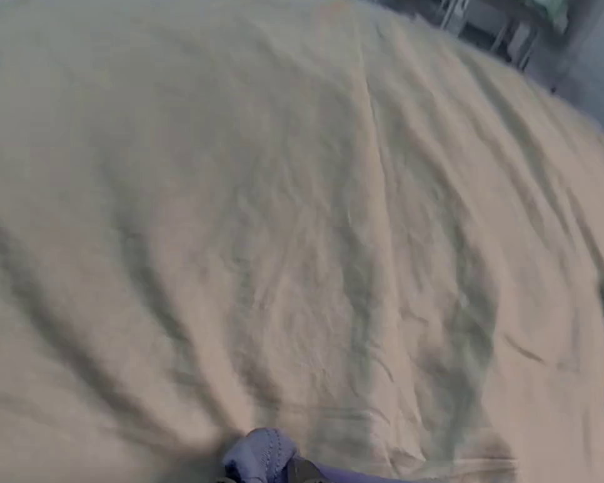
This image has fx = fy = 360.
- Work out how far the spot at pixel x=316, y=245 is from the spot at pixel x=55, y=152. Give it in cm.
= 13.1
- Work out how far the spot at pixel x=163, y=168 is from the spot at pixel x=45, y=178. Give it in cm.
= 5.4
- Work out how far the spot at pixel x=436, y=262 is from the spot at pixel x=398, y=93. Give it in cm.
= 18.1
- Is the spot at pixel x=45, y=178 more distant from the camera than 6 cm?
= yes
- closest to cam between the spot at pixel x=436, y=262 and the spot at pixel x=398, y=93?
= spot at pixel x=436, y=262
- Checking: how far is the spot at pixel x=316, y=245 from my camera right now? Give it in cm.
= 14.4
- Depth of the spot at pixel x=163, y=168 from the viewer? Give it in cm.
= 14.9
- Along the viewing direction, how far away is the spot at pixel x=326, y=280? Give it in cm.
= 13.8
